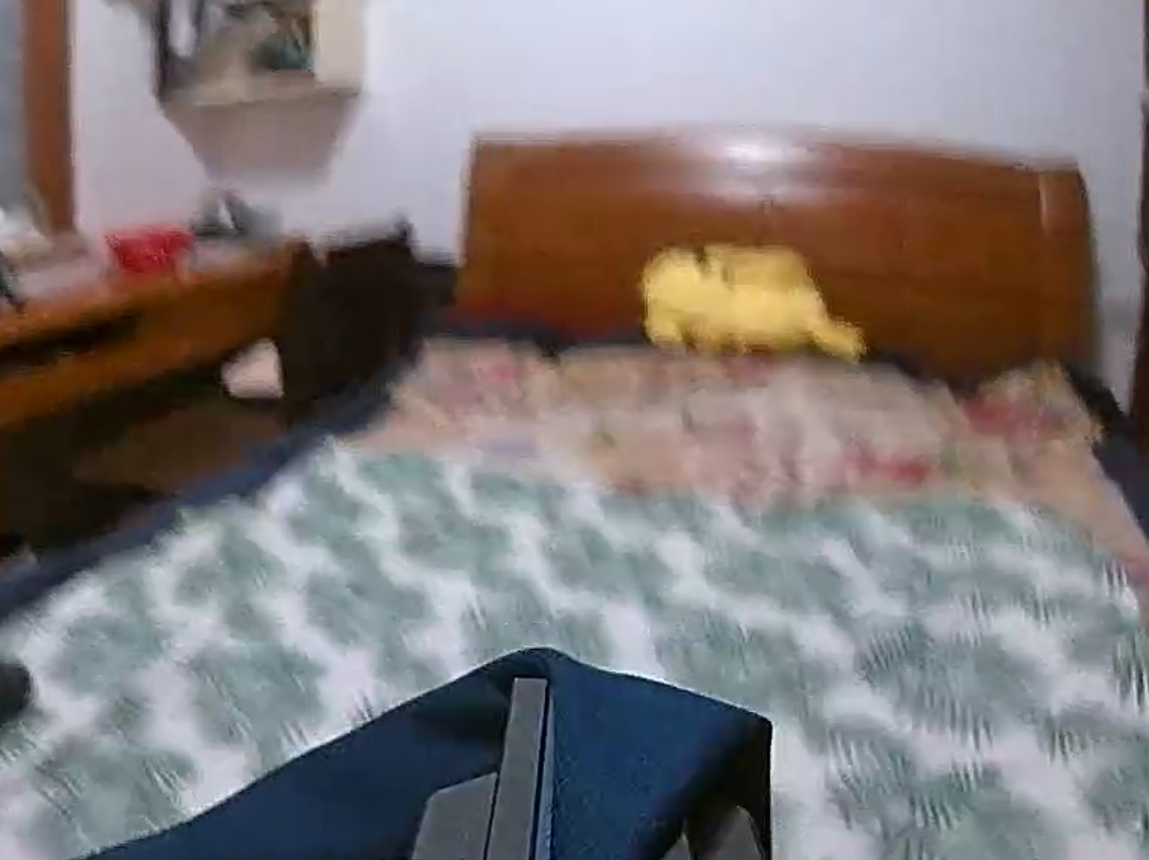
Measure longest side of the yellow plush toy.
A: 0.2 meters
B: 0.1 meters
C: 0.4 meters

C

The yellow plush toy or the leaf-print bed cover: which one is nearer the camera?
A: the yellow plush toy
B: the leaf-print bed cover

B

